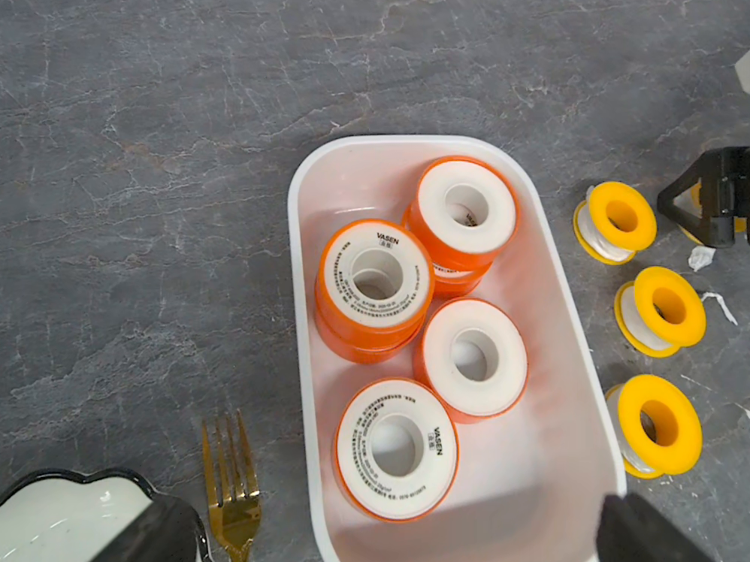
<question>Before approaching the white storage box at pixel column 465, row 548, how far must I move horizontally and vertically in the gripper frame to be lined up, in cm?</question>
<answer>right 4.1 centimeters, then down 19.6 centimeters</answer>
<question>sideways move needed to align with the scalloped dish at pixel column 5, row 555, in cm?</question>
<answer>left 18.4 centimeters</answer>
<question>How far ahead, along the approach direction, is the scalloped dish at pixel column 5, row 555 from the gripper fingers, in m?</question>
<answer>0.086 meters</answer>
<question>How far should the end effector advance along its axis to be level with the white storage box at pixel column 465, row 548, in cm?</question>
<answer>11.9 centimeters</answer>
